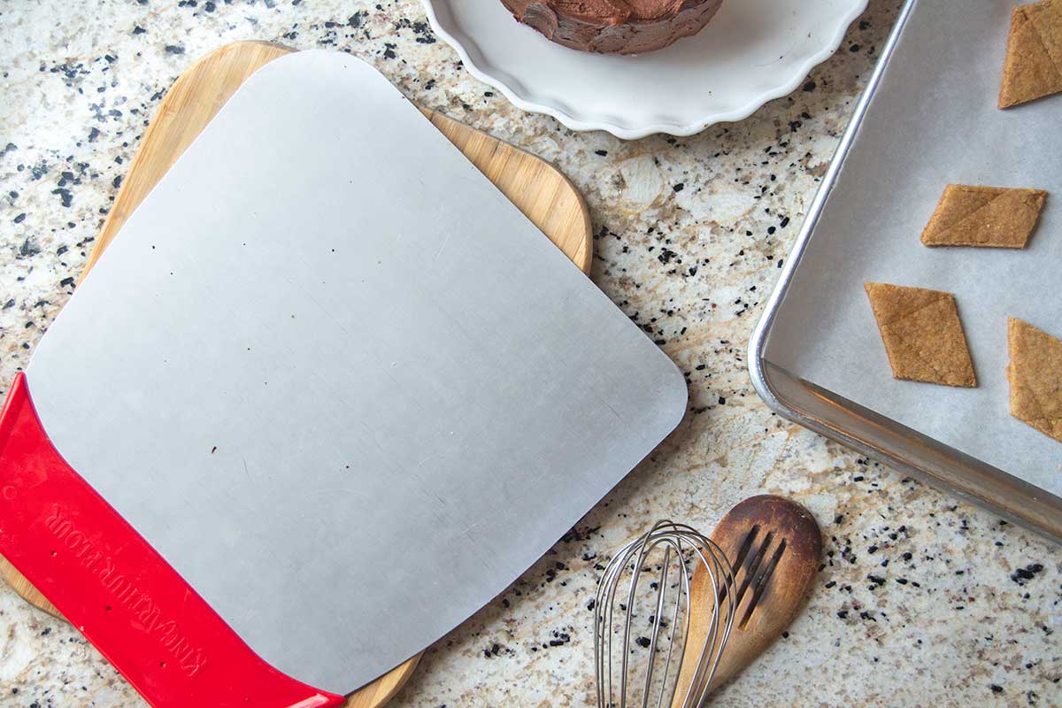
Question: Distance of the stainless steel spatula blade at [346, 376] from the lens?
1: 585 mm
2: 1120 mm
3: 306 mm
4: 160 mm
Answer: 1

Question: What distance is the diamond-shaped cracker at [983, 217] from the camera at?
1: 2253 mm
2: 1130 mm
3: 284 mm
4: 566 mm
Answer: 4

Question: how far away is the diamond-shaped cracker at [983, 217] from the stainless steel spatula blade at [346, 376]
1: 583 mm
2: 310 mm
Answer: 2

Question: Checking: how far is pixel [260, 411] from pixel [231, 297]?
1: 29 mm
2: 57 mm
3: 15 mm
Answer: 2

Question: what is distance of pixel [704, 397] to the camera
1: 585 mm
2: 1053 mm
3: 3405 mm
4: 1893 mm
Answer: 1

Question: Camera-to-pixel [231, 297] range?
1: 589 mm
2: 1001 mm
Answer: 1

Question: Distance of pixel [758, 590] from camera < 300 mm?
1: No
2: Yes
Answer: 1

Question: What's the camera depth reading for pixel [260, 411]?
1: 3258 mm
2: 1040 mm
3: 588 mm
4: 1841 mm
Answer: 3

